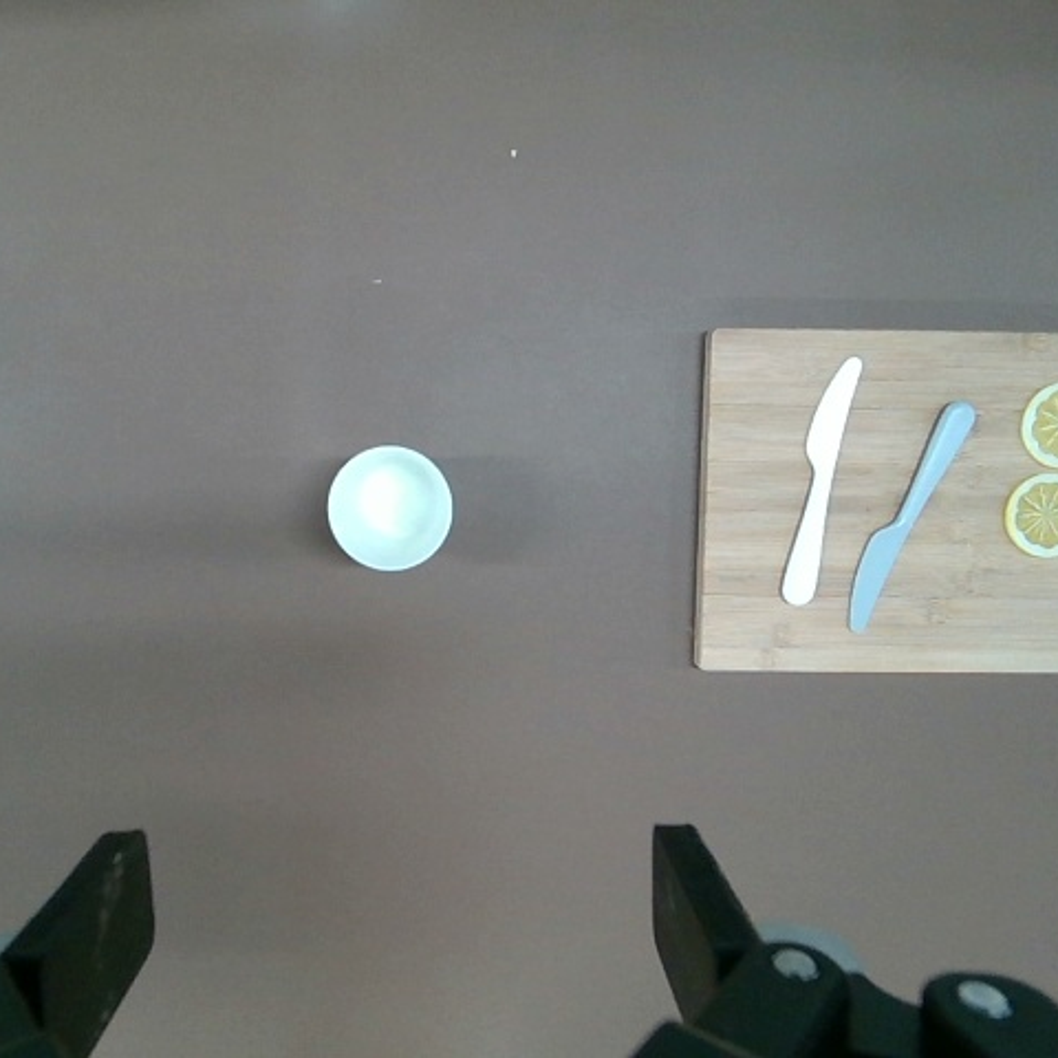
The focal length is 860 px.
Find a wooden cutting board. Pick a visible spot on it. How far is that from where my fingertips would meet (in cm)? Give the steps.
Where the fingertips would meet: at (400, 843), depth ~ 16.4 cm
Wooden cutting board: at (968, 605), depth ~ 59.8 cm
Ahead = object depth - fingertip depth = 59.8 - 16.4 = 43.4 cm
Right of the fingertips ~ 37.2 cm
Down from the fingertips ~ -0.8 cm
Total distance = sqrt(ahead**2 + right**2 + down**2) = sqrt(43.4**2 + 37.2**2 + (-0.8)**2) = 57.2 cm
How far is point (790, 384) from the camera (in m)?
0.582
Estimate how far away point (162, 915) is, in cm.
63.2
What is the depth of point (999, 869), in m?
0.630
